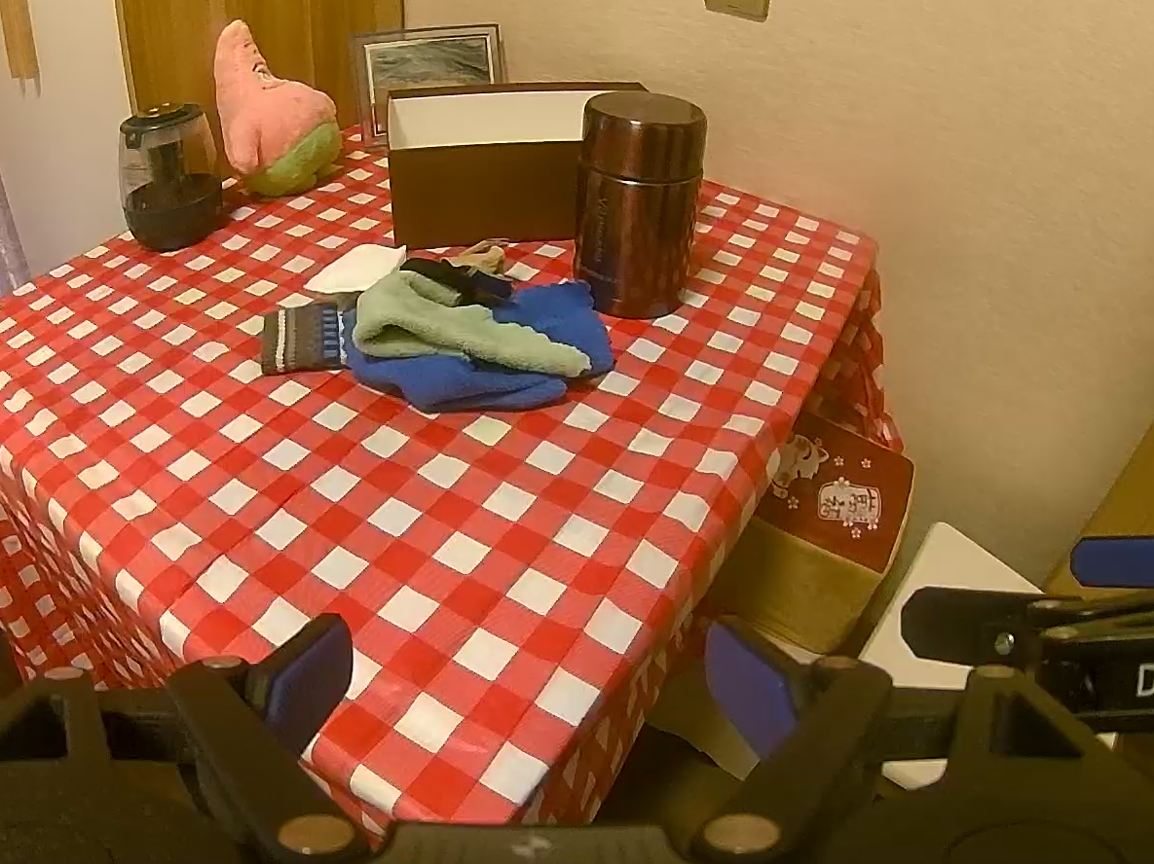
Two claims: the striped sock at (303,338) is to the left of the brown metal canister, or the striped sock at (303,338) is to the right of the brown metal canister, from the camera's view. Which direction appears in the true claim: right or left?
Left
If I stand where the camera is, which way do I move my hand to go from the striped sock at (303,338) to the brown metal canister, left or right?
Right
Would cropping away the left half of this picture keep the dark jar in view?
No
